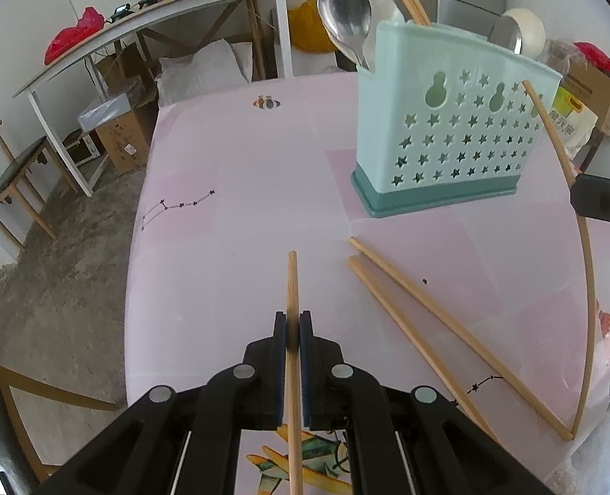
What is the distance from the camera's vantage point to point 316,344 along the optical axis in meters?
0.091

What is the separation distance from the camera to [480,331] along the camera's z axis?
0.469 feet

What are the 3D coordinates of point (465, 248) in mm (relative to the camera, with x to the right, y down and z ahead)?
(125, 0, 182)

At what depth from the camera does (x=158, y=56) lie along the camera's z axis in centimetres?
137.8

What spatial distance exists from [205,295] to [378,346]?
11.6cm

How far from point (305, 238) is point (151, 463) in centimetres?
16.9

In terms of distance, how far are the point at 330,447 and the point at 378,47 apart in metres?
0.215

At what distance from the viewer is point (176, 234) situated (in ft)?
0.670

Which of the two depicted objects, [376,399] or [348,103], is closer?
[376,399]

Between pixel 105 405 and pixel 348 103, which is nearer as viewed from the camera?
pixel 348 103

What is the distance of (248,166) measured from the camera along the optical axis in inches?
9.83

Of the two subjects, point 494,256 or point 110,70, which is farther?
point 110,70

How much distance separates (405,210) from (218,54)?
138.9 cm

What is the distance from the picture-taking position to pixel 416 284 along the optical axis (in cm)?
16.7

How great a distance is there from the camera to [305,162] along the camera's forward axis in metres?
0.248

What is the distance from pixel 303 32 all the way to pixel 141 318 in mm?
1647

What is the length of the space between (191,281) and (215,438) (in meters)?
0.142

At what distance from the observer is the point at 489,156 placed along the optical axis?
0.176 m

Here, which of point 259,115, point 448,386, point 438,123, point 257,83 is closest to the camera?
point 448,386

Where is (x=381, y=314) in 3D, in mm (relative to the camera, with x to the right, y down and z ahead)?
(47, 41, 157)

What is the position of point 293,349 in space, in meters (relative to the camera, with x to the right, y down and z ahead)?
(-0.005, 0.046, 0.116)

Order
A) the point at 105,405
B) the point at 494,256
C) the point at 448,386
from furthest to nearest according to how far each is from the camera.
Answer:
1. the point at 105,405
2. the point at 494,256
3. the point at 448,386

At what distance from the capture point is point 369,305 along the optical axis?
0.161 meters
